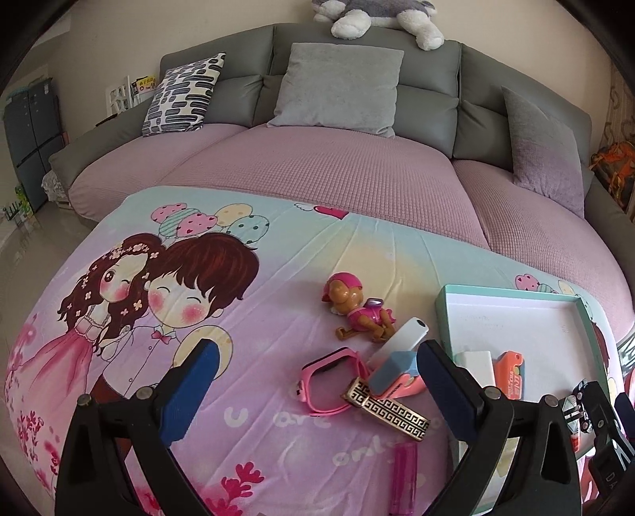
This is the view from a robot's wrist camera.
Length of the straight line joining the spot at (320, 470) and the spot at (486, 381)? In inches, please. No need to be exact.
6
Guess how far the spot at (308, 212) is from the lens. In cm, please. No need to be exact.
35
